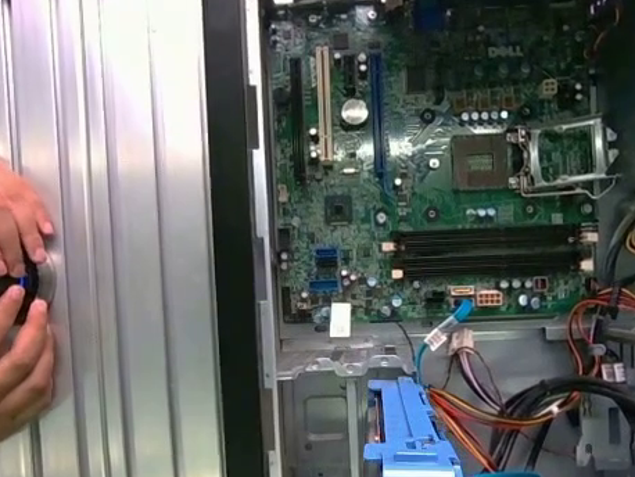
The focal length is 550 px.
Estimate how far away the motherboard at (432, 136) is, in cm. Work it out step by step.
True size ~ 23.2 cm
Edge pixels: (428, 12), (438, 315)
Apparent size = sqrt((438 - 428)**2 + (315 - 12)**2) = 303 px
Distance from the camera = focal length * true size / apparent size = 550 * 23.2 / 303 = 42.1 cm
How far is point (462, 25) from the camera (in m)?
0.417
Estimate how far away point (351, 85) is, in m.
0.414
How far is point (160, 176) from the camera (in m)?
0.446
